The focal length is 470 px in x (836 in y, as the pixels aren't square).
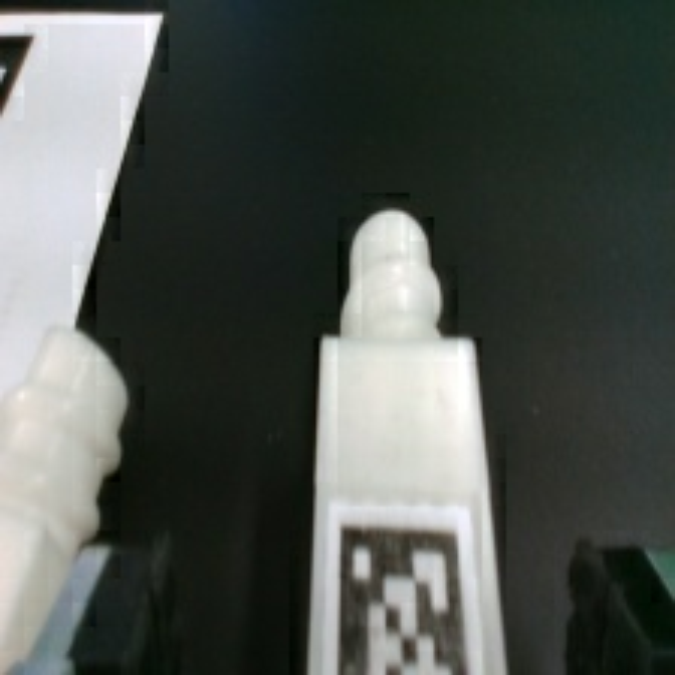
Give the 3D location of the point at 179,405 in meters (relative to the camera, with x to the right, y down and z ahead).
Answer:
(-0.043, 0.011, 0.125)

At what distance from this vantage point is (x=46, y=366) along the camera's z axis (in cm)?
10.3

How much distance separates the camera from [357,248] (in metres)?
0.111

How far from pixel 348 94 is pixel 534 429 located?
9.1cm

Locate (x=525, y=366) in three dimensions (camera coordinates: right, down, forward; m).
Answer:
(0.049, 0.005, 0.127)

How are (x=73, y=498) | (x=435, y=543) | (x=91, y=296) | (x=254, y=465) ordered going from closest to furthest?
(x=435, y=543)
(x=73, y=498)
(x=254, y=465)
(x=91, y=296)

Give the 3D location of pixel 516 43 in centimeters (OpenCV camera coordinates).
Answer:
(6.5, -6.0, 17.7)

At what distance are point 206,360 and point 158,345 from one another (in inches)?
0.56

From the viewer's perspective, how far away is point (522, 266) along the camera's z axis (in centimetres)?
13.9

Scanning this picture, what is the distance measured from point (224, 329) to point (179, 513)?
32mm

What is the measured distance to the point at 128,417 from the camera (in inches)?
4.86

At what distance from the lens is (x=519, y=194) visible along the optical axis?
14.9cm

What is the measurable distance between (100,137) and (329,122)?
0.078 m

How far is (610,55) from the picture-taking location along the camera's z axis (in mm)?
173

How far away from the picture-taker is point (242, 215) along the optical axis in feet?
0.488

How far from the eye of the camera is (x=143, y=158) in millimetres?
159

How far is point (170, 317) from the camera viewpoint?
135mm

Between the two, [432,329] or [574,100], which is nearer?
[432,329]

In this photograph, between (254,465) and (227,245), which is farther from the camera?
(227,245)

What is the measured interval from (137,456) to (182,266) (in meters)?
0.036

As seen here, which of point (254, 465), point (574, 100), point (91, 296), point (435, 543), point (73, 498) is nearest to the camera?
point (435, 543)

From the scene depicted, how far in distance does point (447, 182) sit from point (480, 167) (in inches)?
0.46

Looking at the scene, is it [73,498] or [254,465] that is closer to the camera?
[73,498]
